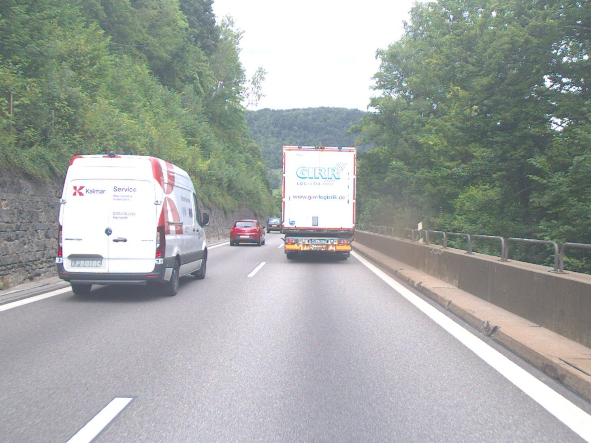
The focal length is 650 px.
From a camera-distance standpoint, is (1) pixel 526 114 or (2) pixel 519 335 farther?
(1) pixel 526 114

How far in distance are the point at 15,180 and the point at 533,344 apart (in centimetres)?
1198

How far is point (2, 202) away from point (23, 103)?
4.83 m

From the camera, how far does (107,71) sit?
2935cm

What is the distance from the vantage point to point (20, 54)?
18374 millimetres

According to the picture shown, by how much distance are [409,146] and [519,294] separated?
163ft

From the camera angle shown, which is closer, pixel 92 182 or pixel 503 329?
pixel 503 329

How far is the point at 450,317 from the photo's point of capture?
10385 mm

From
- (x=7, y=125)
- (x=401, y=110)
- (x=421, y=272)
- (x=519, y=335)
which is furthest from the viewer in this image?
(x=401, y=110)

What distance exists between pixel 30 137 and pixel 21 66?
176 centimetres

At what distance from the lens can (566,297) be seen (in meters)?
8.00

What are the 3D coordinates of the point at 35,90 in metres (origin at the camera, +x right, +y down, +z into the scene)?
(-7.21, -3.49, 18.53)

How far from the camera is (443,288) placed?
13454 millimetres

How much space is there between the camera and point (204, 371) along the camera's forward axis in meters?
6.63

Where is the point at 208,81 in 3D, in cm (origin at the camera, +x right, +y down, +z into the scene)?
(-949, -1460, 7181)

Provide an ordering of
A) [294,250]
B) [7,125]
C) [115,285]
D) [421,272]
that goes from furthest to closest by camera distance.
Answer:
[294,250] → [421,272] → [7,125] → [115,285]

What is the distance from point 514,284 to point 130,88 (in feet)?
82.0

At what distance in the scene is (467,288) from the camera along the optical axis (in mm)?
13090

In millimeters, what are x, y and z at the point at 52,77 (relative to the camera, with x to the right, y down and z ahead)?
(-7754, -4397, 21229)

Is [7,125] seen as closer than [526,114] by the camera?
Yes

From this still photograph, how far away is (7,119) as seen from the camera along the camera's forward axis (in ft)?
50.4

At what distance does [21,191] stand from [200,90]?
49.0 m

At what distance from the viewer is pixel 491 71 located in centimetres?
2515
